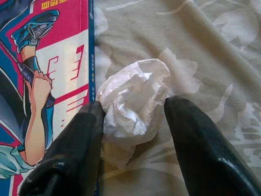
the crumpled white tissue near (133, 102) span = 7.4cm
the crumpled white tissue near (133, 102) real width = 4.2cm
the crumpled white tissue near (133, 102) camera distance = 10.2cm
